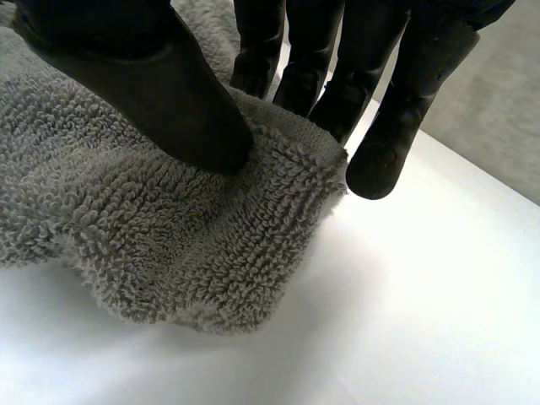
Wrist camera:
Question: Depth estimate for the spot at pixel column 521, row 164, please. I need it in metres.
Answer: 0.533 metres.

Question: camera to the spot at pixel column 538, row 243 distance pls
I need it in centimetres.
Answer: 45.0 centimetres.

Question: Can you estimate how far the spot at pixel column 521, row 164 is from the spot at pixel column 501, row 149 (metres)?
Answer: 0.036 metres.

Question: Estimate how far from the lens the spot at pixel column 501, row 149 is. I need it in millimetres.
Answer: 548 millimetres.

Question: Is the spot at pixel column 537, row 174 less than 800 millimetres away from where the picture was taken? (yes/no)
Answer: Yes.

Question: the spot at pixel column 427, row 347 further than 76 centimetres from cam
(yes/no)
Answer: No.

